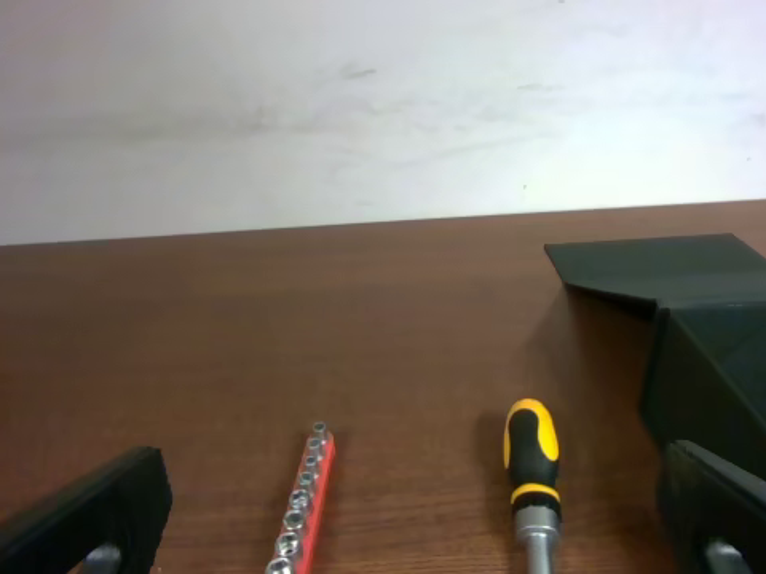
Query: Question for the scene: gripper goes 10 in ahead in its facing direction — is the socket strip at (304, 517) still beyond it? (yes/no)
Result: no
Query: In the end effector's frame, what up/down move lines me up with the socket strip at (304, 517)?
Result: down by 5.7 in
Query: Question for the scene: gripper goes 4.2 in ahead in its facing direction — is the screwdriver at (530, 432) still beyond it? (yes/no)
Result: yes
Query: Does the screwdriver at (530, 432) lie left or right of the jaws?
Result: right
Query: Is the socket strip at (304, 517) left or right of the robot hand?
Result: left
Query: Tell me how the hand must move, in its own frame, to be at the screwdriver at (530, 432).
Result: right by 2.5 in, then down by 5.0 in, then forward by 6.0 in
